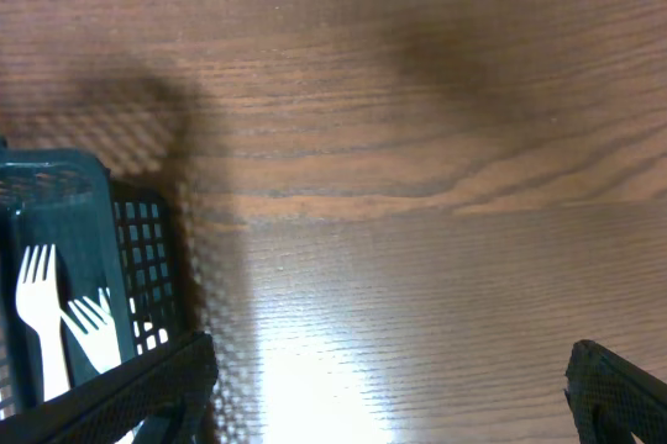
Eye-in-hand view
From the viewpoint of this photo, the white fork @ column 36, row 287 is 25 centimetres away.
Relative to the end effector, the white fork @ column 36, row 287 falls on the left.
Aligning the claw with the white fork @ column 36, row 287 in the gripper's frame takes 22 centimetres left and 7 centimetres down.
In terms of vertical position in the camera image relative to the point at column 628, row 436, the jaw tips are further up.
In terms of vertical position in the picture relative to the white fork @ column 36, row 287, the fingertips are further down.
